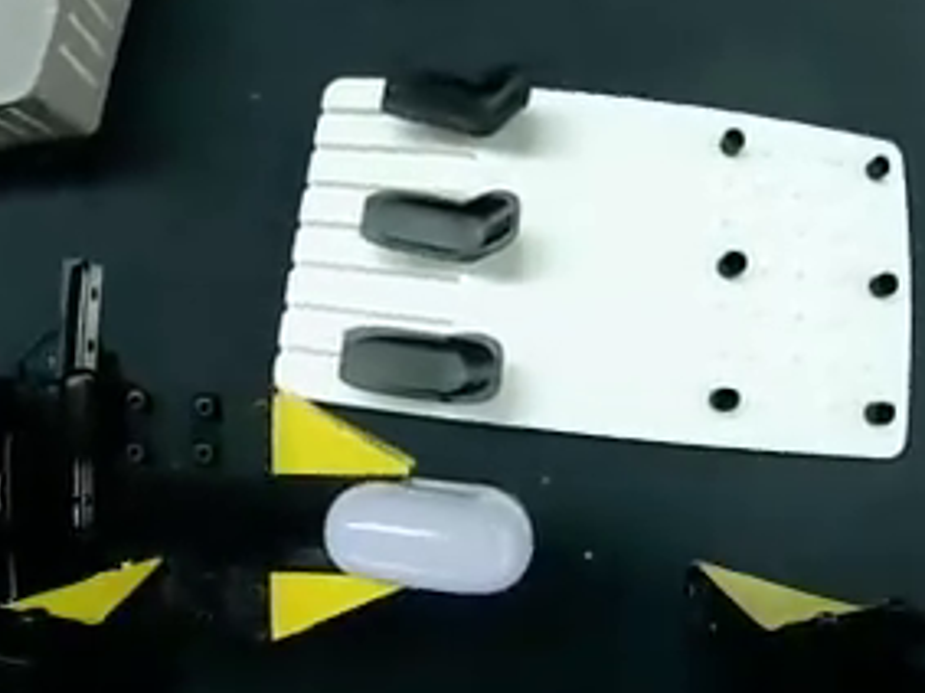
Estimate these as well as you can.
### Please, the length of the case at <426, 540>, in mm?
It's 49 mm long.

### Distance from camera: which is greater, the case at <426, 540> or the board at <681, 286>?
The board lies farther out.

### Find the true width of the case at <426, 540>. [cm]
It's about 2.6 cm across.

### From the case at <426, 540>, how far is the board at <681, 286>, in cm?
Looks like 19.6 cm.

